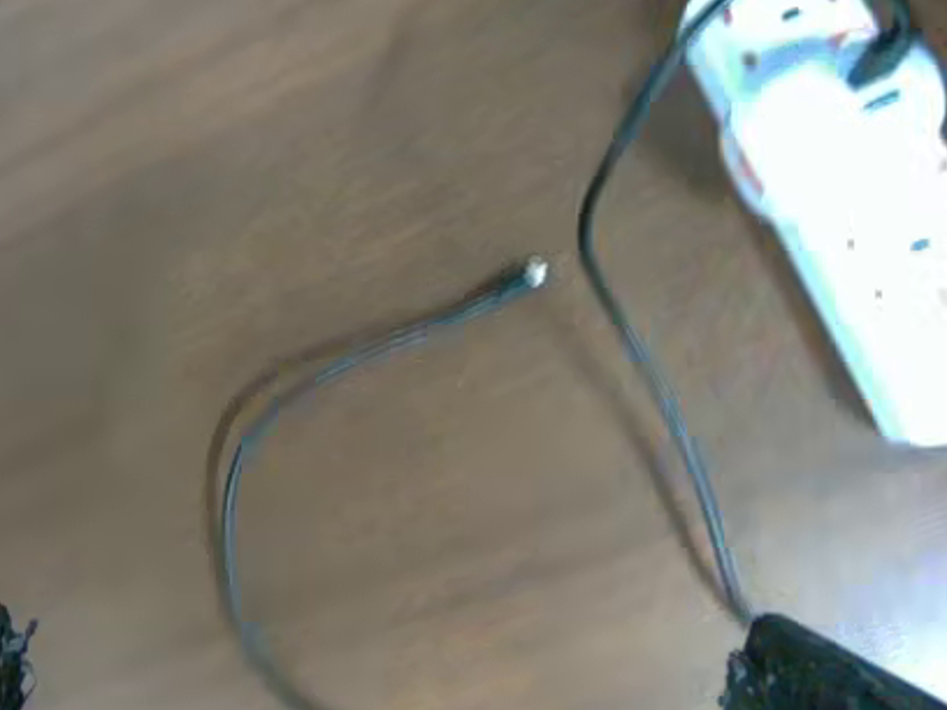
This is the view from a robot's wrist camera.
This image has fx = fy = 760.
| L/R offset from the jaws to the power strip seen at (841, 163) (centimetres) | right 16.8 |
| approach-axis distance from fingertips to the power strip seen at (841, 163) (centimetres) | 21.2 |
